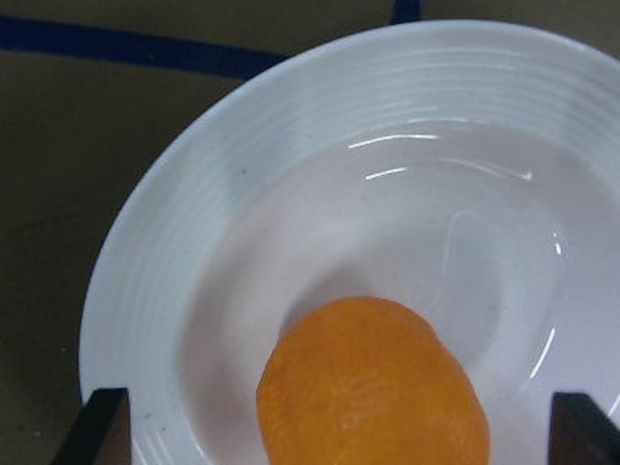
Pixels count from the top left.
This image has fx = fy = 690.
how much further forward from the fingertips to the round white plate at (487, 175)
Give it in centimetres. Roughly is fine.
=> 6 centimetres along the approach axis.
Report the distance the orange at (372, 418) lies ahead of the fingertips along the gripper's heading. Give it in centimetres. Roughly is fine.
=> Around 3 centimetres forward.
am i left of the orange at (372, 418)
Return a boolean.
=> true
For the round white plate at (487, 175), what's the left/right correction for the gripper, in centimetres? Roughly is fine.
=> Probably 5 centimetres right.
